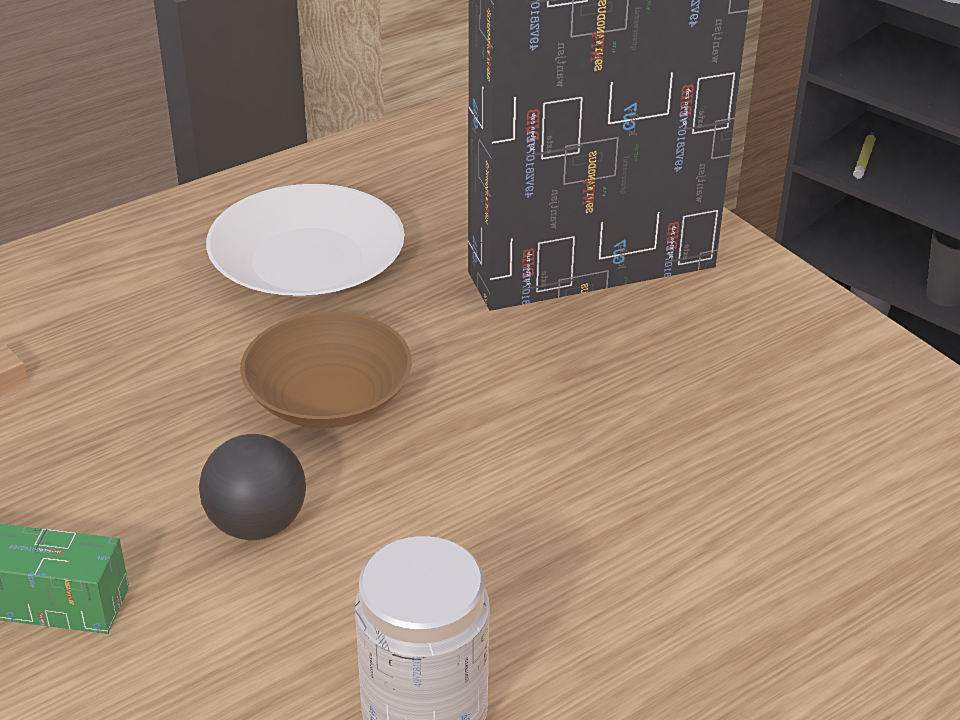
Distance from camera: which is greater, the jar located at (422, 632) or the ball located at (252, 487)?
ball
How much farther from the camera is the plate located at (305, 239) than pixel (556, 19) in cm? A rough figure will do. Just the number.
20
How far away from the viewer does the bowl located at (326, 368) sit in cm? A rough figure will do. Just the number.
111
Which has the larger depth value, pixel (463, 0) or pixel (398, 613)?
pixel (463, 0)
I'm trying to figure out if pixel (742, 107) or pixel (305, 264) is closer to the camera. Which?
pixel (305, 264)
